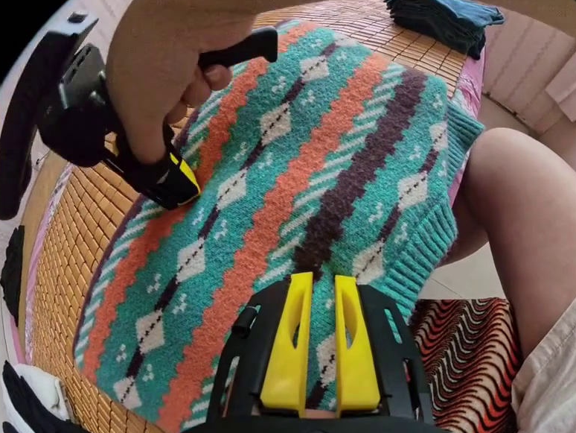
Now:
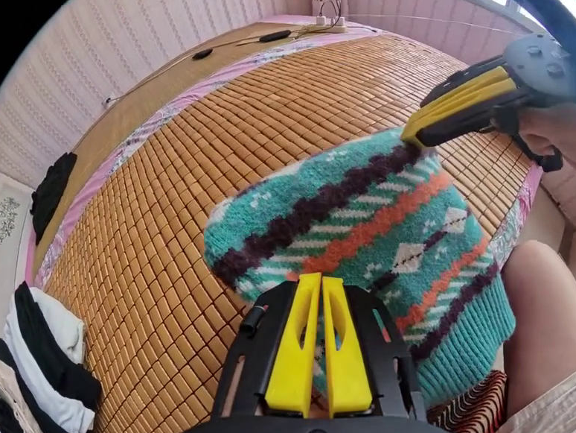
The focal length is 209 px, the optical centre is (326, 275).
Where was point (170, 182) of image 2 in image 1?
[86, 209]
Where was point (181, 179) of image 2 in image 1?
[93, 201]
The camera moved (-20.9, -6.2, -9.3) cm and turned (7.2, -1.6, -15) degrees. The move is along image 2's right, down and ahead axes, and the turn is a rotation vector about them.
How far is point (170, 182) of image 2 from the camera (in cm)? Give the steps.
Match in image 1: (86, 209)
Lens distortion: too large to triangulate
Depth ≈ 54.6 cm
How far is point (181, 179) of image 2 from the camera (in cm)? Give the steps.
Match in image 1: (93, 201)
Lens distortion: too large to triangulate
Depth ≈ 54.7 cm
